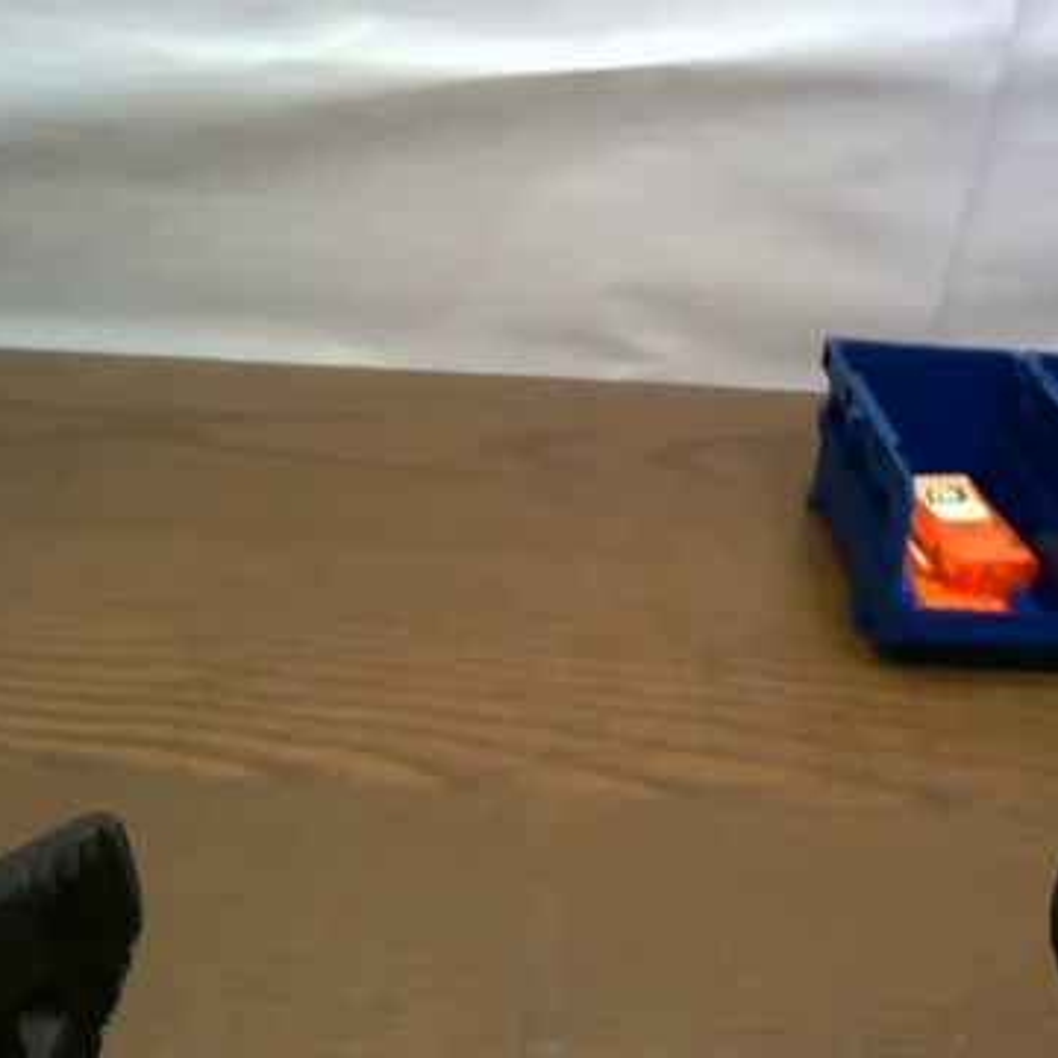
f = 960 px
right or left: to end up in the horizontal centre of the frame, which way does the orange candy move? Return JSON. -> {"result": "left"}
Considering only width, is the orange candy too wide to pass between fingers opened to 2.8 centimetres? Return JSON. -> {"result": true}
